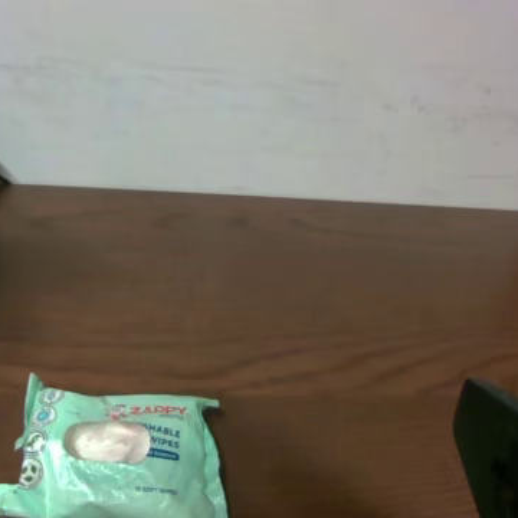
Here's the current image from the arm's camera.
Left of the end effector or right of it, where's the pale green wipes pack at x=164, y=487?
left
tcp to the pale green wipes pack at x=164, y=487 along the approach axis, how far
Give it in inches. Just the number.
3.5
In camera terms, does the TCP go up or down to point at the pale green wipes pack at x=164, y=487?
down
